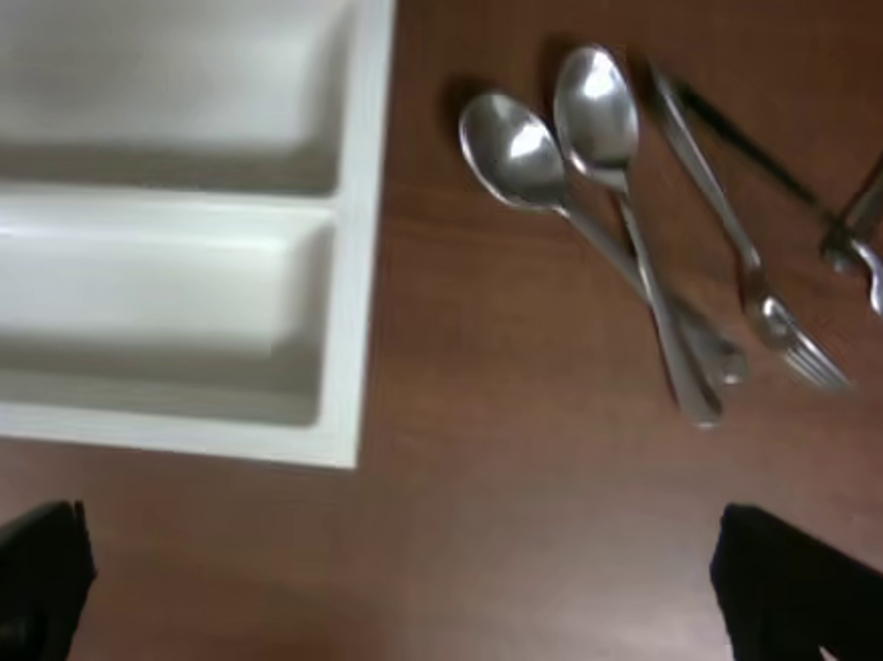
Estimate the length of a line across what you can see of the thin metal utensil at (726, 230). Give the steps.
Actual size ≈ 16.1 cm
Endpoints: (657, 114), (821, 388)
Size in the image = √((821 - 657)² + (388 - 114)²) = 319 px
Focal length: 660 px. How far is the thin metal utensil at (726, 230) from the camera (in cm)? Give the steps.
Distance = focal length × actual size / size in the image = 660 × 16.1 / 319 = 33.3 cm
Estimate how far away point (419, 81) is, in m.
0.34
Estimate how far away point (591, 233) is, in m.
0.33
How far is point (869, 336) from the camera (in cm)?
32.6
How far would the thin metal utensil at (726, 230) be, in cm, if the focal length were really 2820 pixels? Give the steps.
Distance = focal length × actual size / size in the image = 2820 × 16.1 / 319 = 142.3 cm
